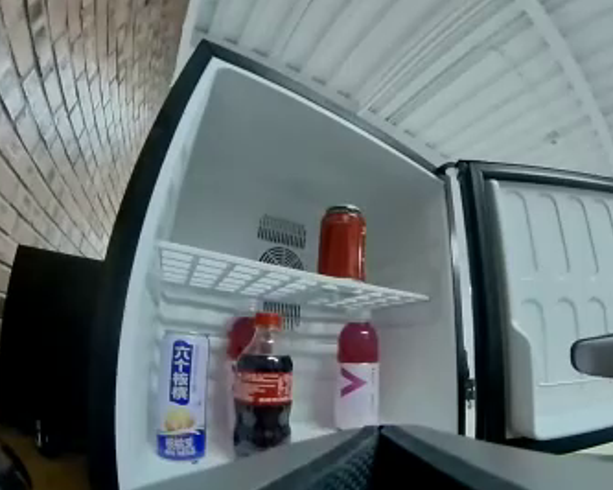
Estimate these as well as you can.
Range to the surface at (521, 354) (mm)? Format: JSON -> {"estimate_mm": 250}
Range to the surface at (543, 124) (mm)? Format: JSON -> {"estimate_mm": 1798}
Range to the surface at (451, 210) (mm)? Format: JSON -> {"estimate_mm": 401}
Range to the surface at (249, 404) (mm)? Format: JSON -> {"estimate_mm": 249}
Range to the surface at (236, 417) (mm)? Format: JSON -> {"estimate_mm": 256}
